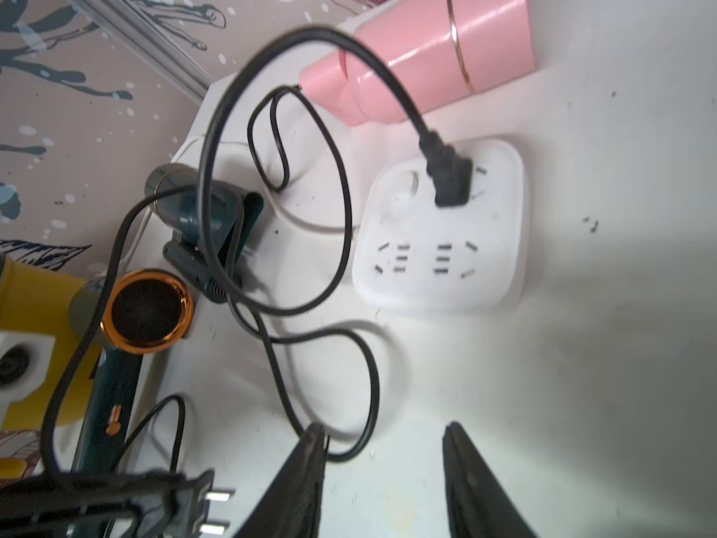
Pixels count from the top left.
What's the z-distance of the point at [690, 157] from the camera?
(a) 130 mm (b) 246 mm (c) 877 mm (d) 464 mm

(a)

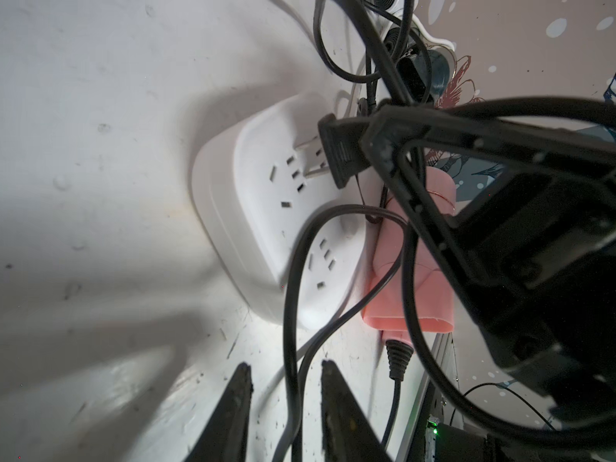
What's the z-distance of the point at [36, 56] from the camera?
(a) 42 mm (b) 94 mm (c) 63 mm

(c)

